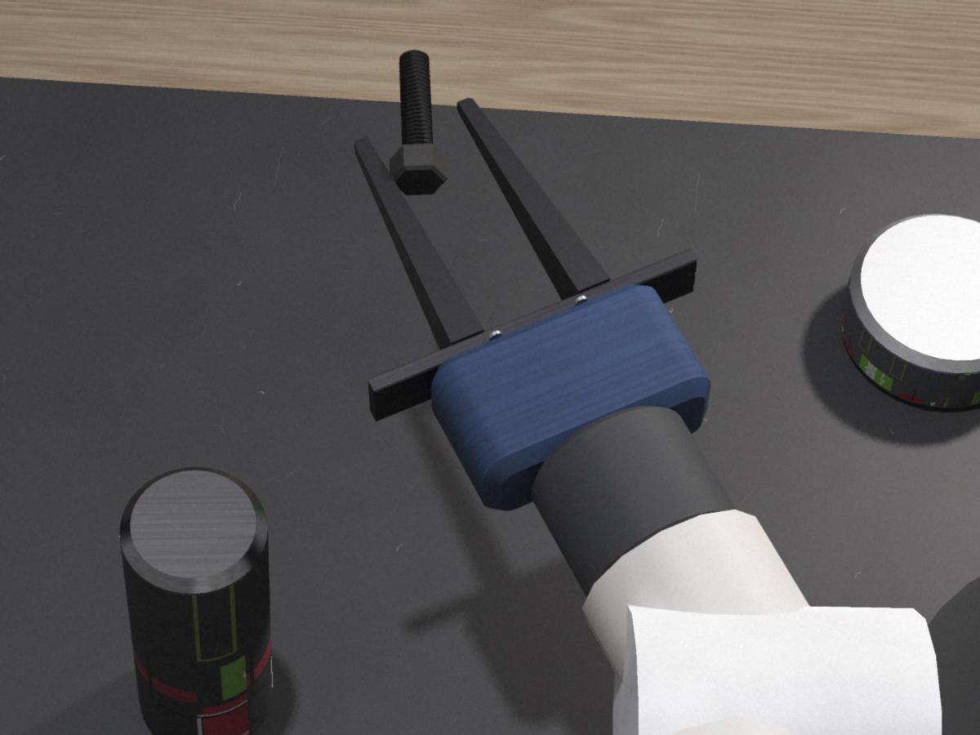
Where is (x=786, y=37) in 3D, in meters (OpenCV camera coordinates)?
(0.233, -0.259, 2.147)

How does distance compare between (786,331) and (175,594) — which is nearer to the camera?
(175,594)

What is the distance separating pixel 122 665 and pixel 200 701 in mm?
71

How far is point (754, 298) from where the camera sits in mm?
1214

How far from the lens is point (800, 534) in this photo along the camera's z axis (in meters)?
1.146

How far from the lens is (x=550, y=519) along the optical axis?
0.941 metres

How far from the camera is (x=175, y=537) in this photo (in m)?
0.975

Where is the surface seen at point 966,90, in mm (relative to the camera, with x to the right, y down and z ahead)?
(371, -216, 2126)

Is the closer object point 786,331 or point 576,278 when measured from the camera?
point 576,278

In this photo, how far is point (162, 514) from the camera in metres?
0.980

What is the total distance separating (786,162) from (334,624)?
31.8 centimetres

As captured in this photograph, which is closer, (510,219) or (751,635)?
(751,635)

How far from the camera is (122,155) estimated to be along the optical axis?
4.070 feet

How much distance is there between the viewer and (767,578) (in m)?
0.903

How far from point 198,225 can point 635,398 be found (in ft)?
1.096

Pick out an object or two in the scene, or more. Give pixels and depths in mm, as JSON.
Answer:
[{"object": "bolt", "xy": [417, 149], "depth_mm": 1016}]

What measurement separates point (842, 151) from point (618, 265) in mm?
127

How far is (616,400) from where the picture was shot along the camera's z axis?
94.9cm
